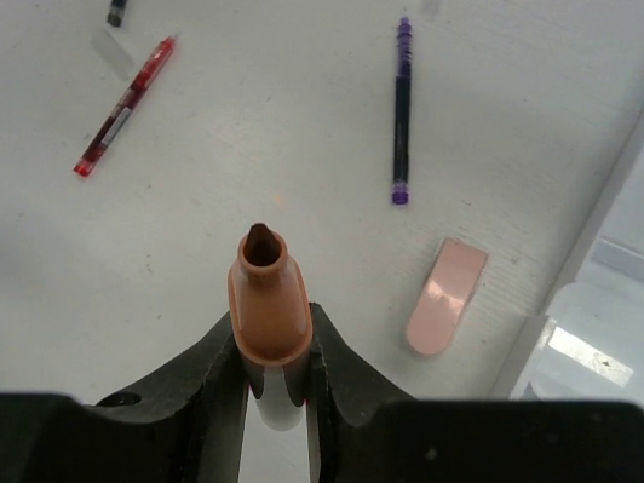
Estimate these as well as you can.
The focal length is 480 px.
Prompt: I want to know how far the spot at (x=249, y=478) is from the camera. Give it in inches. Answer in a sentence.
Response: The estimated depth of the spot at (x=249, y=478) from the camera is 10.7 in.

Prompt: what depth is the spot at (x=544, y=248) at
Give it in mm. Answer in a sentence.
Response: The z-distance from the camera to the spot at (x=544, y=248) is 263 mm.

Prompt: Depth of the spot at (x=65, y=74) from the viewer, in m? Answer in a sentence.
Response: Along the camera's viewing axis, the spot at (x=65, y=74) is 0.352 m out.

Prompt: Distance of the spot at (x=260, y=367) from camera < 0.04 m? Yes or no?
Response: no

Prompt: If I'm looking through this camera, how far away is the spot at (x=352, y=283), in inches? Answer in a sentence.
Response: The spot at (x=352, y=283) has a depth from the camera of 11.1 in.

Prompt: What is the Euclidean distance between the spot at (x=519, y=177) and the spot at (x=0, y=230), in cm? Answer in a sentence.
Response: The spot at (x=519, y=177) and the spot at (x=0, y=230) sit about 36.0 cm from each other.

